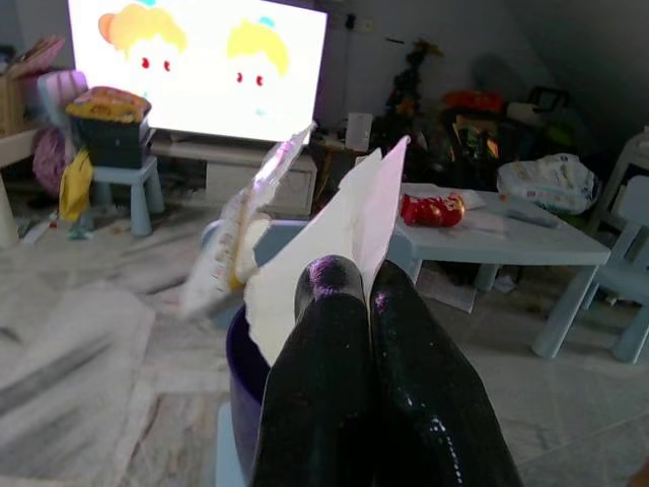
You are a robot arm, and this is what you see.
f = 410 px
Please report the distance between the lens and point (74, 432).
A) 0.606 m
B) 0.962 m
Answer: B) 0.962 m
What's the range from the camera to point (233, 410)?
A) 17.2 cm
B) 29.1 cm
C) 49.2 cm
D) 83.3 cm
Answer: C) 49.2 cm
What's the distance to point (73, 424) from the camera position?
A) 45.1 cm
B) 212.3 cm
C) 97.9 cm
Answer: C) 97.9 cm
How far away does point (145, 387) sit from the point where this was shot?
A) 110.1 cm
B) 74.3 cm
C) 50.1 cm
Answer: A) 110.1 cm
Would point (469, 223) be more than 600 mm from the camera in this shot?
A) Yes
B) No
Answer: A) Yes
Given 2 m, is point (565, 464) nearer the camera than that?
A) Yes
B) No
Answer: A) Yes
